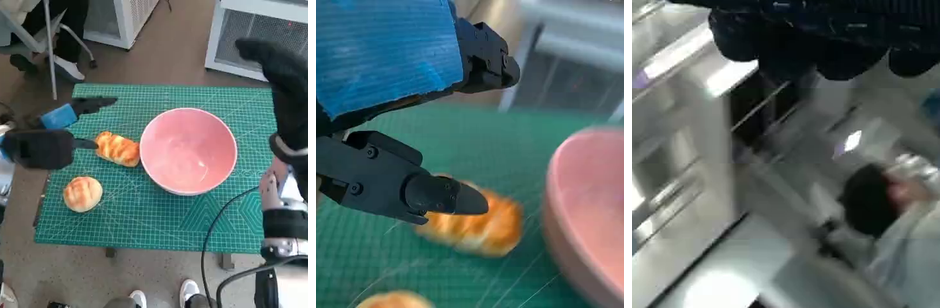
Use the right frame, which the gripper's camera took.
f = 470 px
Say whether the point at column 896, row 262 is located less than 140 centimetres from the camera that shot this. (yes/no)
Yes.

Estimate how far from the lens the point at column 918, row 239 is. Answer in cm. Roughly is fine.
109 centimetres.

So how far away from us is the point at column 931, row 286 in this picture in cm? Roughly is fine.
110 centimetres.

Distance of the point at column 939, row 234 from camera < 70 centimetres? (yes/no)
No.

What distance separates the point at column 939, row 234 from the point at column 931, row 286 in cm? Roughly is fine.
13 centimetres.

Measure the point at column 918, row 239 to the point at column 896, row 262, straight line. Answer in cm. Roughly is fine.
9 centimetres.

